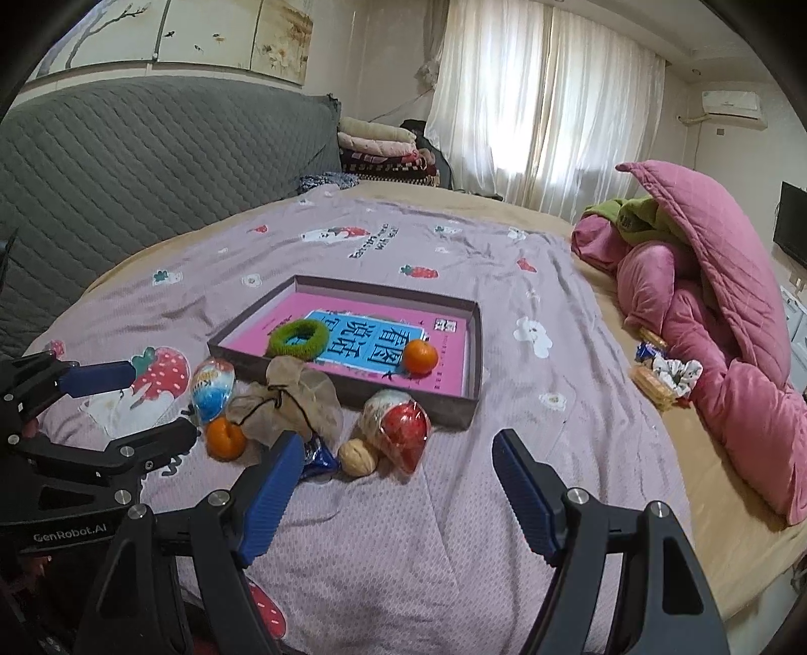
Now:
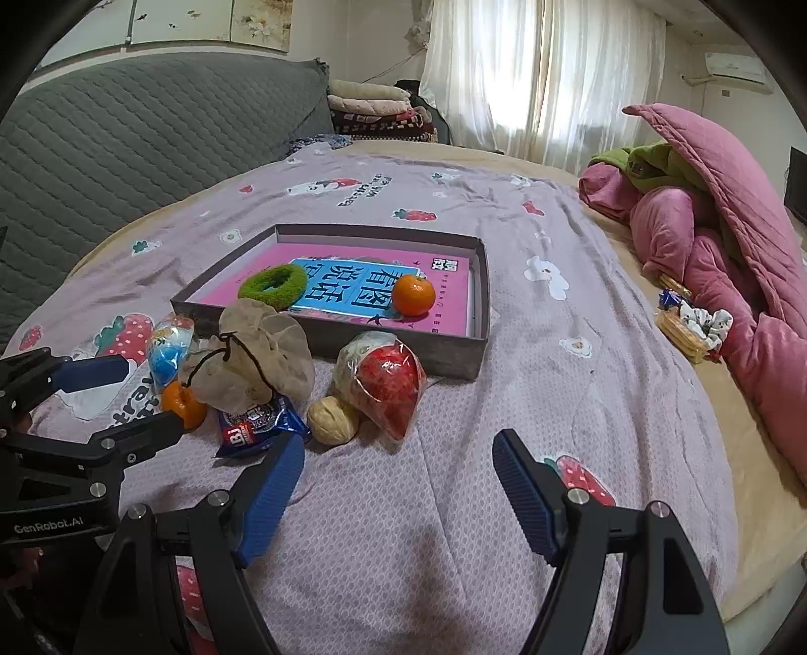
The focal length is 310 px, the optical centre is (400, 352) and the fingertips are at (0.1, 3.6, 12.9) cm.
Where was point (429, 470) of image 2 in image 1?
[431, 497]
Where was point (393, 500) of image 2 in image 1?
[405, 518]
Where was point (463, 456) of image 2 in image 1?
[457, 486]
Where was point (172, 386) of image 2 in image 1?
[218, 421]
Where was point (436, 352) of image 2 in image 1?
[437, 406]
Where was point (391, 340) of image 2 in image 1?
[407, 399]
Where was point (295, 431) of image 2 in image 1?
[328, 465]
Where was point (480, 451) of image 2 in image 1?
[470, 483]
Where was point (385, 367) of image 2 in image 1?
[402, 420]
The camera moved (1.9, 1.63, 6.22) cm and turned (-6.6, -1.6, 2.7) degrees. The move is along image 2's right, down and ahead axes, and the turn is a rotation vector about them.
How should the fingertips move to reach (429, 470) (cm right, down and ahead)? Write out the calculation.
In image 1: (431, 497)
Lens distortion: too large to triangulate
Depth ≈ 17.8 cm
Right of the camera ≈ 1.7 cm
Down from the camera ≈ 7.2 cm
From the fingertips = (right, down, depth) − fingertips = (1.7, 7.2, 17.8) − (0.1, 3.6, 12.9) = (1.6, 3.6, 4.9) cm
Between the fingers? no
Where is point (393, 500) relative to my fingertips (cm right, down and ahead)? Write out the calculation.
In image 1: (405, 518)
Lens distortion: significant, but it mostly cancels in the depth
Without the rotation = (405, 518) rotated by (6.6, 1.6, -2.7) degrees = (420, 474)
Shift in x = 420 − 393 = 27 px
Pixels from centre = 420 − 400 = 20 px
Depth = (focal length × move right − pixels from centre × move ahead) / shift = (310 × 1.9 − 20 × 6.22) / 27 = (589 − 124.4) / 27 = 464.6 / 27 = 17.2 cm
Right of the camera ≈ -0.4 cm
Down from the camera ≈ 8.9 cm
From the fingertips = (right, down, depth) − fingertips = (-0.4, 8.9, 17.2) − (0.1, 3.6, 12.9) = (-0.5, 5.3, 4.3) cm
Between the fingers? no
